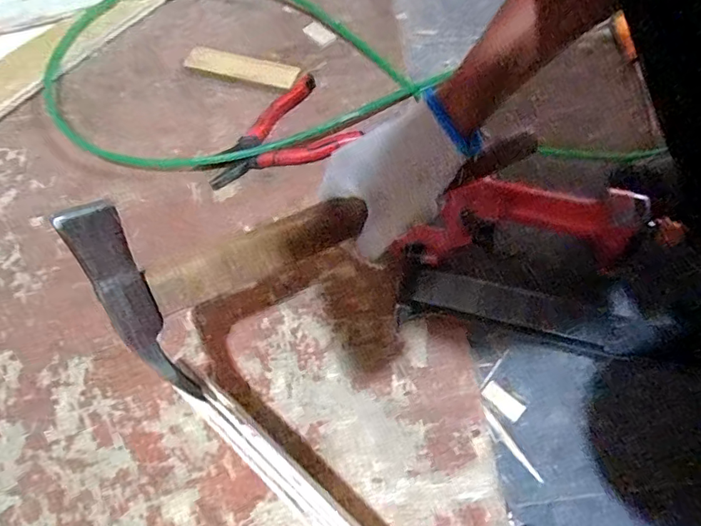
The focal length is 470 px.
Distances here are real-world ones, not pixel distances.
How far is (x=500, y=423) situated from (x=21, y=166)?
62.8cm

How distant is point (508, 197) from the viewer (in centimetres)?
46.4

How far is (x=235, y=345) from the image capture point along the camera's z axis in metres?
0.47

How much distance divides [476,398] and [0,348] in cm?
46.8

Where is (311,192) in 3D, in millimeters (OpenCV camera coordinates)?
(-41, -80, 551)

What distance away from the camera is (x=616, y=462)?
399 mm

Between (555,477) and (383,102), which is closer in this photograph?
(555,477)

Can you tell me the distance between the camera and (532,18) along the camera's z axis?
1.065 feet

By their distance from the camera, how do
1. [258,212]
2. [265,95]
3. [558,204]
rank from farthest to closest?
1. [265,95]
2. [258,212]
3. [558,204]

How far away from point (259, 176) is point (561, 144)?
36.2 cm

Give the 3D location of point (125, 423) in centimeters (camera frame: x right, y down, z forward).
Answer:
(-20.2, 14.7, 45.1)

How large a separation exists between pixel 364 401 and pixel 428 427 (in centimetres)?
6.2

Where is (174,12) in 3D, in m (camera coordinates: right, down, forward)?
(-0.253, -0.366, 0.741)

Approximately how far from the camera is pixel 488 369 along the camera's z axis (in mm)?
444

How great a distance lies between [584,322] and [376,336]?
201 mm

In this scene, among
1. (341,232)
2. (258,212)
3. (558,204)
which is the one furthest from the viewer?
(258,212)

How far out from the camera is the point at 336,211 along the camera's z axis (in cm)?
35.1

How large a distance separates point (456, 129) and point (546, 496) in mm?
319

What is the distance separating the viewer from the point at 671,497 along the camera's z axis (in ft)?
1.25

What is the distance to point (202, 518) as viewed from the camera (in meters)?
0.40

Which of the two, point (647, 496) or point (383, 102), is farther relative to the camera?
point (383, 102)

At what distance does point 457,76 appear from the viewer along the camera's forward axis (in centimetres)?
34.3
